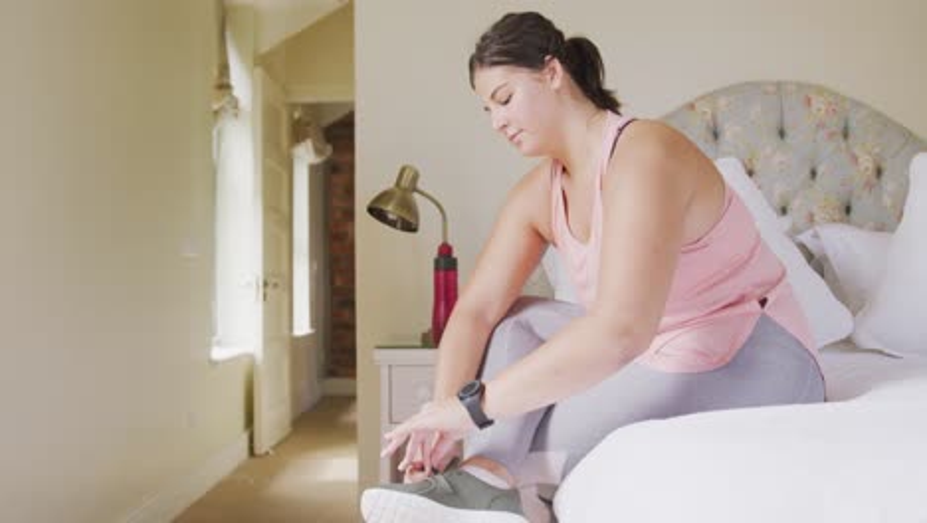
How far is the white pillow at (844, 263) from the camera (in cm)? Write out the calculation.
Opposite edges: (796, 238), (891, 238)
True size parallel to the image plane ≈ 27.4 cm
Size in pixels = 891 − 796 = 95 px
Focal length ≈ 860 px
Distance = focal length × true size / size in pixels = 860 × 27.4 / 95 = 248.0 cm
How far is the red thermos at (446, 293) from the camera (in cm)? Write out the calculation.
Opposite edges: (442, 242), (439, 343)
True size parallel to the image plane ≈ 29.8 cm
Size in pixels = √((442 − 439)² + (343 − 242)²) = 101 px
Distance = focal length × true size / size in pixels = 860 × 29.8 / 101 = 253.7 cm
